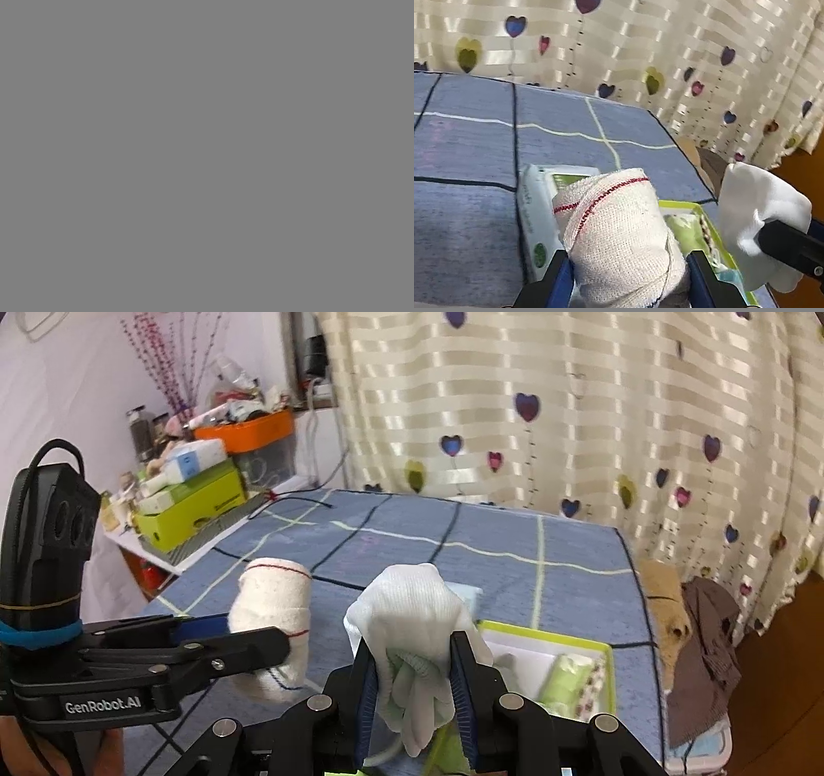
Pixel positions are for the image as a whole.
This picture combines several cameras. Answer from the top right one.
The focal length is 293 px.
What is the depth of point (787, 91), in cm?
85.6
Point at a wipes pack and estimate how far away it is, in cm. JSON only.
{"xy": [539, 217], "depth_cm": 27.9}
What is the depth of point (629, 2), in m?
0.558
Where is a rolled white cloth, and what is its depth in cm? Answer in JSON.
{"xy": [624, 250], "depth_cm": 10.3}
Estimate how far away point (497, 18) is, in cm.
46.7
